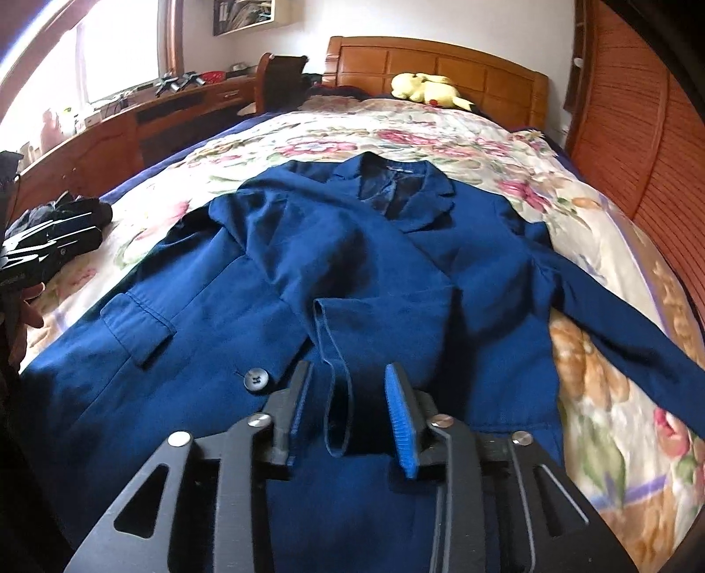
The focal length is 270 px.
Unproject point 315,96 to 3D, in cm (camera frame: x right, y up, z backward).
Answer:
(-20.3, 118.7, -130.1)

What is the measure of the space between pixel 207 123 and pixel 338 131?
0.946 m

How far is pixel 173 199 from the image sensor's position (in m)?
0.454

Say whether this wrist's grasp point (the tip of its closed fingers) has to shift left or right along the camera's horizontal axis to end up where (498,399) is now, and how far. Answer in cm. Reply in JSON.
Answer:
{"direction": "right", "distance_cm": 10.9}

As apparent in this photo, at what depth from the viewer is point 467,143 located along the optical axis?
0.820 meters

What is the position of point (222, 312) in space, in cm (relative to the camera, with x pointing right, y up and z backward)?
(-11.2, -1.2, -22.5)

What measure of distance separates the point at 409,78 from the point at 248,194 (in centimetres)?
143.7

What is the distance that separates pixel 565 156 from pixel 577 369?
4.529ft

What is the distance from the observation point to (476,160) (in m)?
0.635

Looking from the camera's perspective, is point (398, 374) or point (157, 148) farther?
point (157, 148)

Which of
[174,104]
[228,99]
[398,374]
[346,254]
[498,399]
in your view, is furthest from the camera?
[228,99]

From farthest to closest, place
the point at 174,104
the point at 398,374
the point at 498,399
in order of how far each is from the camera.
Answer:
the point at 174,104 → the point at 498,399 → the point at 398,374

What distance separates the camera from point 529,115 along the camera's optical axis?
1.120m

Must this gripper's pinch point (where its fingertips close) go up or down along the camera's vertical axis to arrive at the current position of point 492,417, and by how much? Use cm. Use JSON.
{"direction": "down", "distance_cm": 4.9}

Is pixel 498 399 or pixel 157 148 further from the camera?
pixel 157 148

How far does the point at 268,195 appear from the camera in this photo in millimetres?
378

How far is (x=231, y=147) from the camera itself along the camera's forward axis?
2.314 ft

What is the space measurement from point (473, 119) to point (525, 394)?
1445mm

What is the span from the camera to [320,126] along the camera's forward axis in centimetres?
89.5

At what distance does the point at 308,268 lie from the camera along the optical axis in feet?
0.838

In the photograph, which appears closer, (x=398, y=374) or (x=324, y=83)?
(x=398, y=374)

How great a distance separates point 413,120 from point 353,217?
114.2 centimetres

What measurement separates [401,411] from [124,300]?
31.1 cm

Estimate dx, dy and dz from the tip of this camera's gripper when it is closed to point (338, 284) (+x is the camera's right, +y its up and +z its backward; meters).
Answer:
(-0.011, 0.048, -0.118)

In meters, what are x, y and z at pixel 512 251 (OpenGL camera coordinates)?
(0.185, 0.053, -0.274)

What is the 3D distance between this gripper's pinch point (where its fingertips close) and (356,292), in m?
0.124

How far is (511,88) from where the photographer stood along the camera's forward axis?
107.2cm
